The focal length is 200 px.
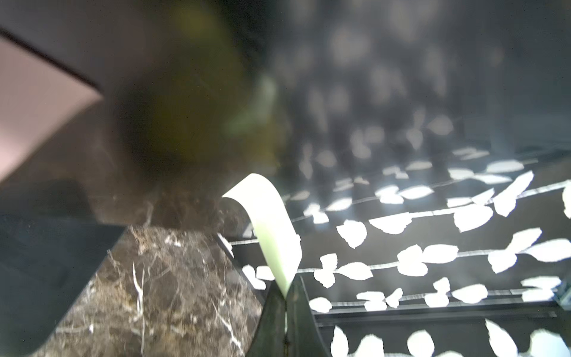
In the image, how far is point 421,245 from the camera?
554mm

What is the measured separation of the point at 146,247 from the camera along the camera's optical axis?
1.178 ft

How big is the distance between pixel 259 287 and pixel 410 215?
0.555 meters

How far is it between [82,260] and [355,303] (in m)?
0.807

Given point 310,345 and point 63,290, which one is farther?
point 63,290

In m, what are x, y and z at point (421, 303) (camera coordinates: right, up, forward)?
(0.500, -0.429, 0.709)

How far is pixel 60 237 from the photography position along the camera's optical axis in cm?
24.5

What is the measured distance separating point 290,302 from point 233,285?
59.7cm

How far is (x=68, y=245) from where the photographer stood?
250 mm

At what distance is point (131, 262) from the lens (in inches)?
12.95

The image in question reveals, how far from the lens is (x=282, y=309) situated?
2.89 inches

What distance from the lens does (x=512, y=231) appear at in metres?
0.499

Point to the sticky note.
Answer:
[269, 216]

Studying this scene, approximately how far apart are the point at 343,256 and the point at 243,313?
34.7cm

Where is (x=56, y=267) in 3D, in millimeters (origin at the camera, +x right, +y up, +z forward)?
(-265, -104, 236)

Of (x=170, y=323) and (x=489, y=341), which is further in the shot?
(x=489, y=341)

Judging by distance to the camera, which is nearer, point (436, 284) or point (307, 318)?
point (307, 318)

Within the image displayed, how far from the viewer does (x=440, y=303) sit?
0.696 meters
